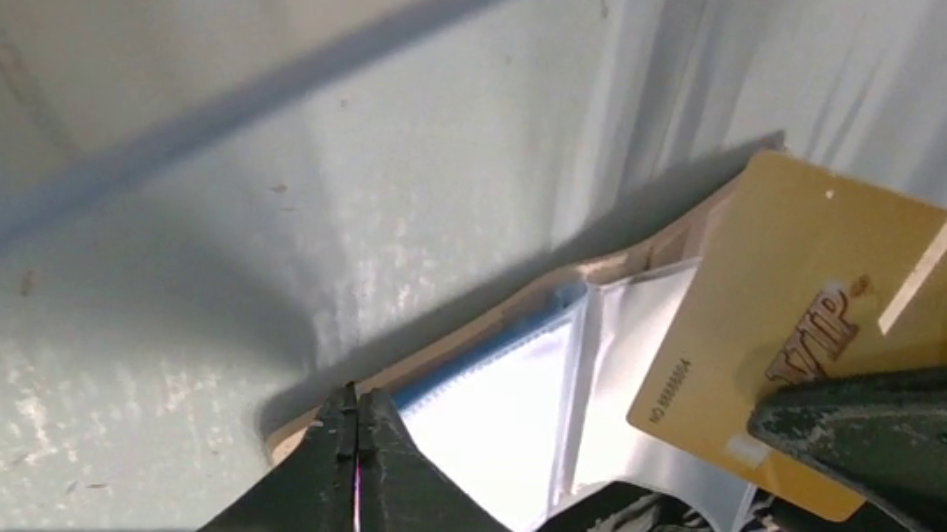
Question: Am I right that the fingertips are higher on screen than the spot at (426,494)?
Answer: yes

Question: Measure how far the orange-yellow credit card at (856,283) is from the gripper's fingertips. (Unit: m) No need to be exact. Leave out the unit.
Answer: 0.10

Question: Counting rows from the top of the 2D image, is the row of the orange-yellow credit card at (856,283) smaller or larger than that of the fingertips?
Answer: smaller

